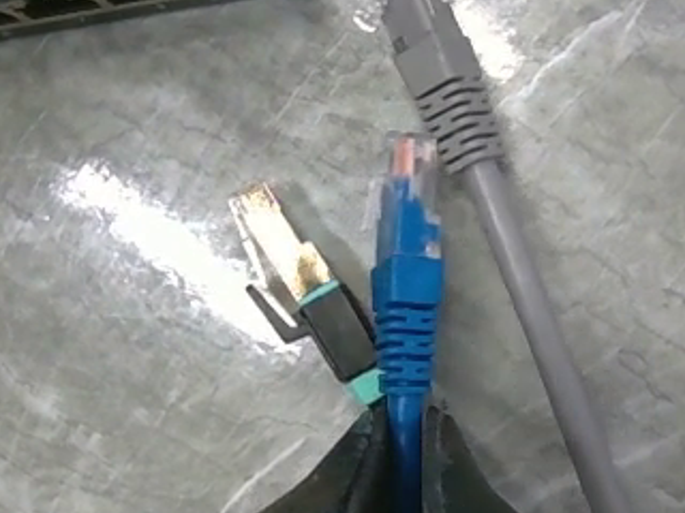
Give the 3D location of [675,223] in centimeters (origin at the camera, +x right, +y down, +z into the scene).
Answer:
(6.0, -0.6, 14.9)

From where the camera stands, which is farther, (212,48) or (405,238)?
(212,48)

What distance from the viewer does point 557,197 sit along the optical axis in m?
0.152

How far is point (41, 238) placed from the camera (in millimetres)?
167

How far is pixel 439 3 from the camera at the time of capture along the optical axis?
154mm

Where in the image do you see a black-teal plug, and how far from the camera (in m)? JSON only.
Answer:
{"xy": [296, 283], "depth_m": 0.154}

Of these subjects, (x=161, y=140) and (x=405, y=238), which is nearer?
(x=405, y=238)

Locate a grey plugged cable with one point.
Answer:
(442, 80)

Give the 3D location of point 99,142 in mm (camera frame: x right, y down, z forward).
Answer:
(-45, -21, 164)

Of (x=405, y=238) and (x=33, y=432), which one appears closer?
(x=405, y=238)

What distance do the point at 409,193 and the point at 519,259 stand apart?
0.024 meters

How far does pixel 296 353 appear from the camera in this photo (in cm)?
16.0

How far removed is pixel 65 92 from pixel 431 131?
0.068 metres

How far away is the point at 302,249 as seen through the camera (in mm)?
156

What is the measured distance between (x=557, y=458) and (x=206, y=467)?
0.222 feet

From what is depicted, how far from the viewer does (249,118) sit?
16.0cm

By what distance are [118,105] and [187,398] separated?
0.056 metres

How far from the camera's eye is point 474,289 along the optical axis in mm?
155

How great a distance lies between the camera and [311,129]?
0.158 metres
